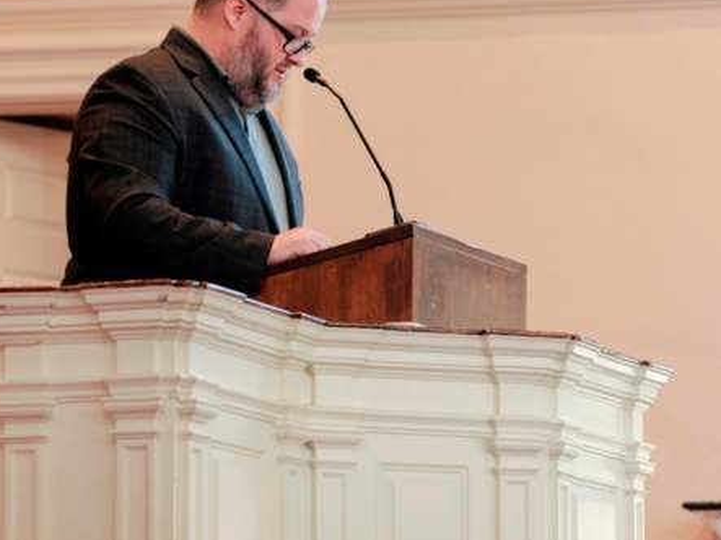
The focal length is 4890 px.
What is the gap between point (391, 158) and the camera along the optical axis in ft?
46.1

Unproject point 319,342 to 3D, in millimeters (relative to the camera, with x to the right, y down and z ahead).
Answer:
(-66, 117, 7893)

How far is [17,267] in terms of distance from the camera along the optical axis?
14992mm

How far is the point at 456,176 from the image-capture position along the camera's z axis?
13.9 meters

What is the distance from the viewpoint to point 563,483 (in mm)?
8166

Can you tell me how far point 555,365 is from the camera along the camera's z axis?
8142mm

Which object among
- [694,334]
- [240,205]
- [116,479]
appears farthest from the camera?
[694,334]

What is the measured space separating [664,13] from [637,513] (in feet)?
17.0

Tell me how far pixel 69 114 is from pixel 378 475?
7279 millimetres

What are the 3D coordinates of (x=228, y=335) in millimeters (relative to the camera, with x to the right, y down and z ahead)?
(-204, 102, 7563)

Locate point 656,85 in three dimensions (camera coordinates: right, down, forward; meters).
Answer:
(0.84, -0.52, 13.85)

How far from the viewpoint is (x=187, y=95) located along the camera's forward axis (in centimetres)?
871

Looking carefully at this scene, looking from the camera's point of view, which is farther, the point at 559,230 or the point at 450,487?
the point at 559,230

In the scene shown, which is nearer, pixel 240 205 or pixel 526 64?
pixel 240 205

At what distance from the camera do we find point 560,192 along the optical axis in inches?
544

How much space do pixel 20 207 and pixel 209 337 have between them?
300 inches

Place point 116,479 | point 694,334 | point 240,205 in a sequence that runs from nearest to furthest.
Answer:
point 116,479 < point 240,205 < point 694,334

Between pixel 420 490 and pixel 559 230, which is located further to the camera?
pixel 559 230

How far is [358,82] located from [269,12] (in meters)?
5.09

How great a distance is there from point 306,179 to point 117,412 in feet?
22.3

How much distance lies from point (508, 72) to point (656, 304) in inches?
34.2

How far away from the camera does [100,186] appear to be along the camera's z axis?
8261 millimetres

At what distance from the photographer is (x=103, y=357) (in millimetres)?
7469
